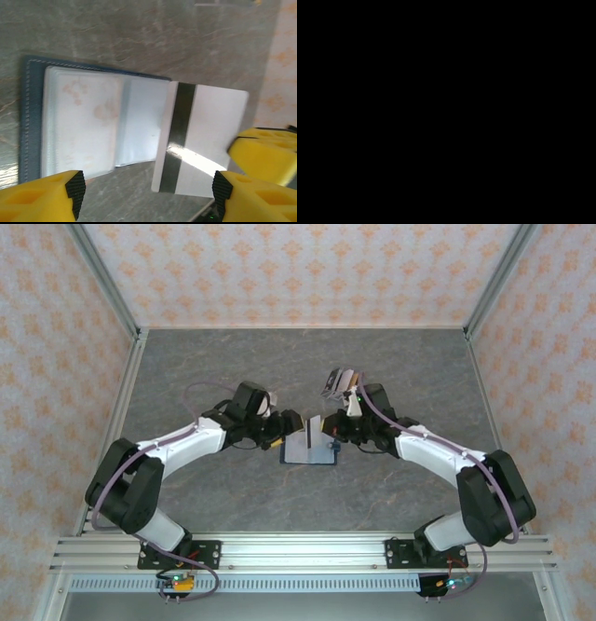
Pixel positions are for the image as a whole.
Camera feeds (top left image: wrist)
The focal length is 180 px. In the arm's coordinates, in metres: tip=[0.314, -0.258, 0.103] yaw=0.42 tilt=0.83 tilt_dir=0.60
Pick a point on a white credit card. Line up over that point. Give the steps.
White credit card: pixel (204, 139)
Going straight down, the gripper lands at: (75, 134)
Offset right in the picture ≈ 0.056 m
Offset up in the picture ≈ 0.002 m
Picture right, in the arm's axes = (cos(yaw), sin(yaw)) = (cos(0.42), sin(0.42)) = (0.913, 0.408)
Picture up, in the arm's axes = (-sin(yaw), cos(yaw)) = (-0.408, 0.913)
Move = offset right × picture right + offset up × picture up = 0.056 × (0.913, 0.408) + 0.002 × (-0.408, 0.913) = (0.050, 0.025) m
Target = tip + move = (0.314, -0.258) + (0.050, 0.025) = (0.364, -0.233) m
Distance to move = √(0.050² + 0.025²) = 0.056 m
Already lined up (within 0.02 m)? 0.056 ≥ 0.02, so no
